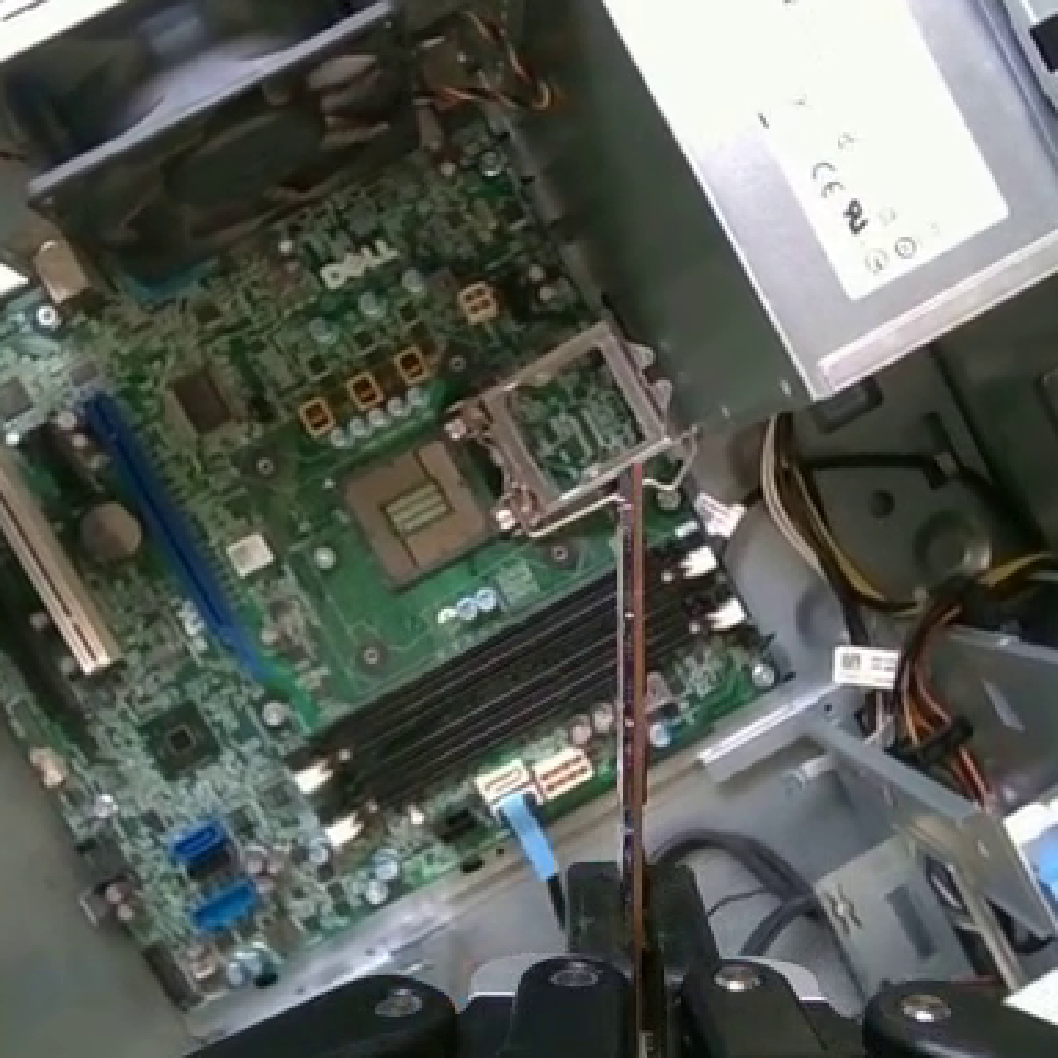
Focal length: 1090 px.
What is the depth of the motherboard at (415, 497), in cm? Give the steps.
Actual span: about 24.6 cm
Opposite edges: (8, 711), (650, 374)
Span in pixels = sqrt((650 - 8)^2 + (711 - 374)^2) = 725 px
Distance from the camera = focal length * actual span / span in pixels = 1090 * 24.6 / 725 = 37.0 cm
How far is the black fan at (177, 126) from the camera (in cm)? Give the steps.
Actual span: about 8.9 cm
Opposite edges: (31, 200), (401, 15)
Span in pixels = sqrt((401 - 31)^2 + (200 - 15)^2) = 414 px
Distance from the camera = focal length * actual span / span in pixels = 1090 * 8.9 / 414 = 23.4 cm
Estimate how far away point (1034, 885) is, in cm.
25.3
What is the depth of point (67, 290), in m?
0.343
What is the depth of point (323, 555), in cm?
37.2
